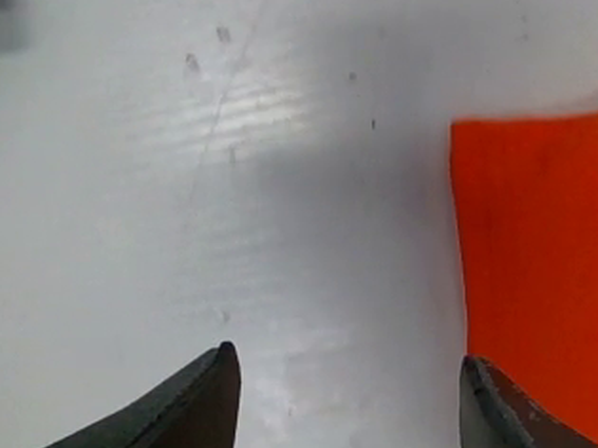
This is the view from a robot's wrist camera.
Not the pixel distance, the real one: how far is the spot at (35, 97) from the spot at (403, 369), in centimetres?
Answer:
The estimated distance from the spot at (403, 369) to the spot at (35, 97) is 14.6 centimetres.
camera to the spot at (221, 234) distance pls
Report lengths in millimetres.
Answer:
The depth of the spot at (221, 234) is 245 millimetres.
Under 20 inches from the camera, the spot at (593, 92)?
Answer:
yes
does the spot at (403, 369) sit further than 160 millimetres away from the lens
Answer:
yes
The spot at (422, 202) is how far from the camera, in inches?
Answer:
The spot at (422, 202) appears at a camera distance of 9.4 inches.
